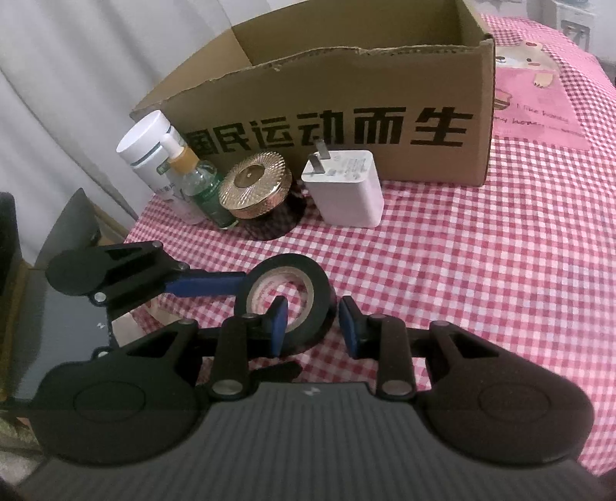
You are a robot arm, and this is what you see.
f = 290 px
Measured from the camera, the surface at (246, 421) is 5cm away.
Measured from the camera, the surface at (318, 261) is 21cm away.
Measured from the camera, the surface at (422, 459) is 4cm away.
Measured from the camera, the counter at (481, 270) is 16cm away.
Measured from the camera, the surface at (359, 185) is 17cm away.
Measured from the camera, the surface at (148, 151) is 20cm away.
